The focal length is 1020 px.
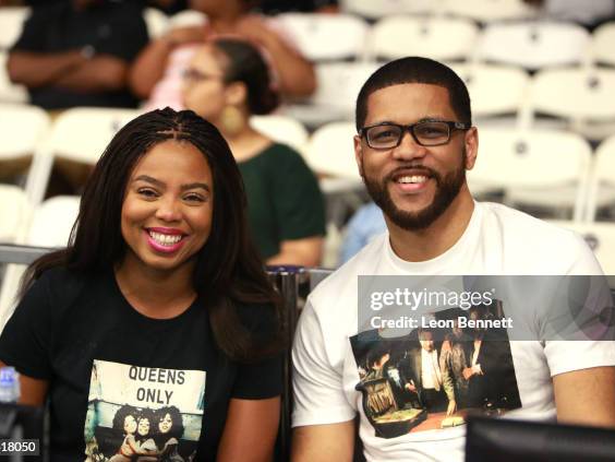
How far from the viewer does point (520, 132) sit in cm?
371

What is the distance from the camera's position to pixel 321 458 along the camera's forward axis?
191 cm

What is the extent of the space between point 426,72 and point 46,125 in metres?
2.60

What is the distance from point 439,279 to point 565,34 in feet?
10.3

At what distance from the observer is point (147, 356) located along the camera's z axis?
1.87m

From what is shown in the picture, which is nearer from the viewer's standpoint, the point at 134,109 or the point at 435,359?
the point at 435,359

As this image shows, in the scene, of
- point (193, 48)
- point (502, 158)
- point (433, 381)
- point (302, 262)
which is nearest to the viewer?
point (433, 381)

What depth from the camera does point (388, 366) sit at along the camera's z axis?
1846 millimetres

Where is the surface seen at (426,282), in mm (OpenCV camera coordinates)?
(218, 94, 1869)

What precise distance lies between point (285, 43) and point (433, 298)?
9.03 feet

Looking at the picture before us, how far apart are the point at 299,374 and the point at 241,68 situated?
161 cm

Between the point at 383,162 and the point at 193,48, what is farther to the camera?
the point at 193,48

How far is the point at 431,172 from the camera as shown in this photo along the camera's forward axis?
1.84m

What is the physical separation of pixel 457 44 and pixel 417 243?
10.2 feet

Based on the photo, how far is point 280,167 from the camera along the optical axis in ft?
10.4

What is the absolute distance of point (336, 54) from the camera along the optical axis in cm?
496

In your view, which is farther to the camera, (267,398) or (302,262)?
(302,262)

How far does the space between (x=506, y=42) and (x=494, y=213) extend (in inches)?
120

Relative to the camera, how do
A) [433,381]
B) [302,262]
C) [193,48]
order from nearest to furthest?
[433,381] < [302,262] < [193,48]

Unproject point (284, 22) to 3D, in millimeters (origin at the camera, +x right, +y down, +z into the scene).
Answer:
(-114, -1011, 4952)

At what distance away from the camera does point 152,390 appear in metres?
1.84

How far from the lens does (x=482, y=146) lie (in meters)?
3.71

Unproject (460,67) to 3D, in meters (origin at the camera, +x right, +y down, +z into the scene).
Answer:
(0.67, -0.71, 4.44)
